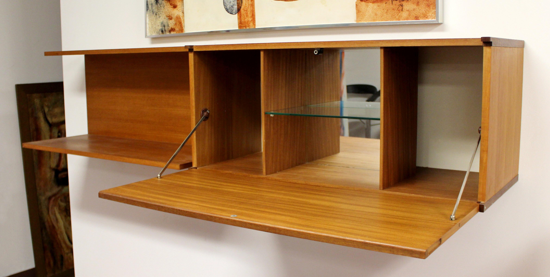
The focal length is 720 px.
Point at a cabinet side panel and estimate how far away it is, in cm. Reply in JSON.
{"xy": [500, 119], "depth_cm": 167.7}
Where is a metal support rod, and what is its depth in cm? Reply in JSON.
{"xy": [466, 178], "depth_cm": 158.5}
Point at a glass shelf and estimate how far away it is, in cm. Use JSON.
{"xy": [336, 110], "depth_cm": 195.6}
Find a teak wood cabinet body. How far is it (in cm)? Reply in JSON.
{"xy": [293, 149], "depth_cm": 206.1}
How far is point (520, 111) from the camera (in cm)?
182.3
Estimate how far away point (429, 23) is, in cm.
190.1
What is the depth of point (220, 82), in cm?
212.2
